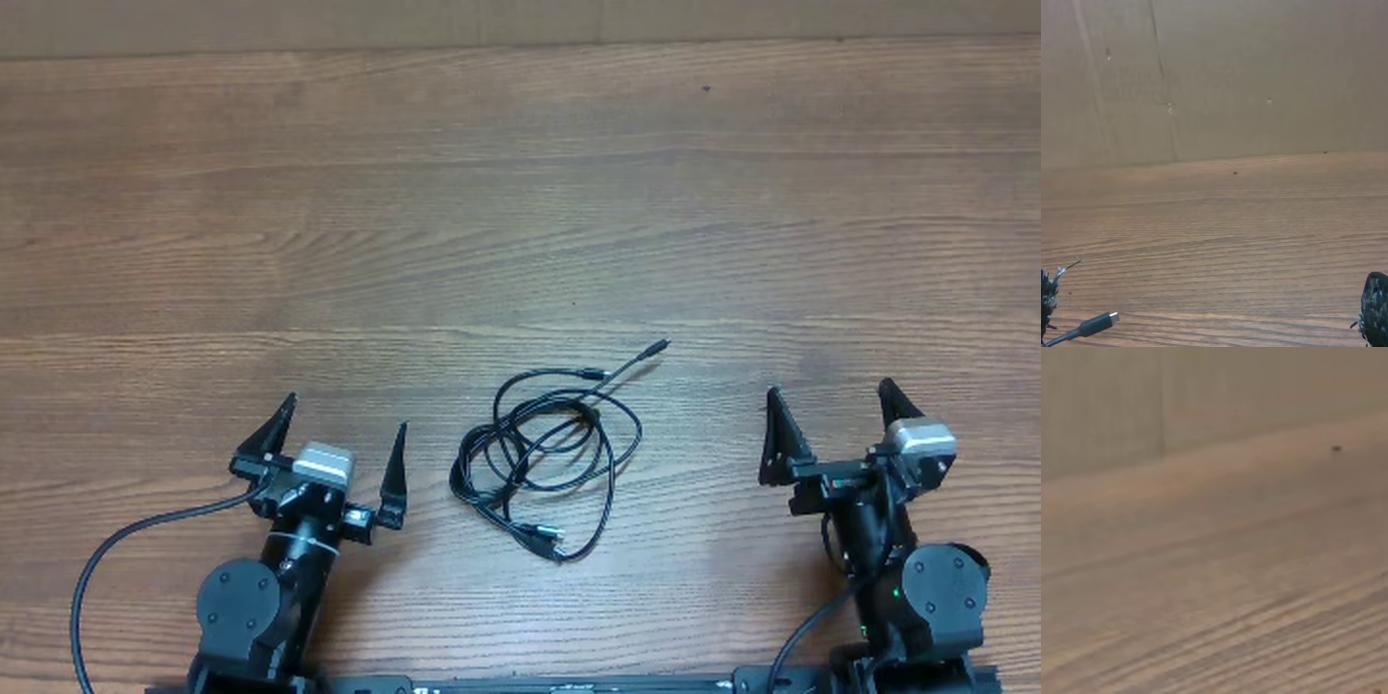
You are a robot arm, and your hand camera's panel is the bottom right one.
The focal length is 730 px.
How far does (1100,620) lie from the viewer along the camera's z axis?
0.436 metres

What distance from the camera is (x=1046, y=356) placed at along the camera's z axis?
1.969ft

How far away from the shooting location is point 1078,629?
42.5 cm

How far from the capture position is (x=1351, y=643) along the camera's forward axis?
0.422 metres

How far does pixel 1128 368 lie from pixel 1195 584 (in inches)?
9.67

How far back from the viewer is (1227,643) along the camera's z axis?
0.419 meters

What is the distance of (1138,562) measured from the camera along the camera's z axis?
50.0 centimetres

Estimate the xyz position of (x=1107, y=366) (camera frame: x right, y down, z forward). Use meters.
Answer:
(-0.091, -0.130, 0.629)

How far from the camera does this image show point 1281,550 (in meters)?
0.514

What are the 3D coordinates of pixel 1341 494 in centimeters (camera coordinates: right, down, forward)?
(9.0, -1.8, 59.5)

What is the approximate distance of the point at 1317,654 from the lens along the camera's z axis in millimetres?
413

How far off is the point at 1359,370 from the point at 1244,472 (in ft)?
0.602

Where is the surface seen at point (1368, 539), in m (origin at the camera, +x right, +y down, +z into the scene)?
(0.098, 0.014, 0.531)

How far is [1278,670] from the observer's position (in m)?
0.399
